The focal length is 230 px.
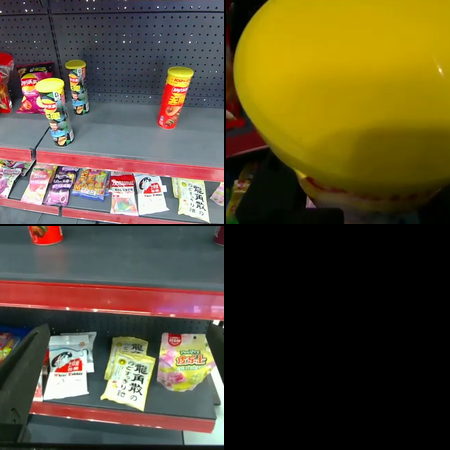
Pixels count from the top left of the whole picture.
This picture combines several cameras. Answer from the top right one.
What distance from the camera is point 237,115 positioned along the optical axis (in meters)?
0.480

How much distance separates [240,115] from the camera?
1.586 feet

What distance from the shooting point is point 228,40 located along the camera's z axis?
55.5 centimetres

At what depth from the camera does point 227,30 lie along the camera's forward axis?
0.559 meters

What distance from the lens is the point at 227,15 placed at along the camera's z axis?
0.590 meters

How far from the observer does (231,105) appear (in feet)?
1.600
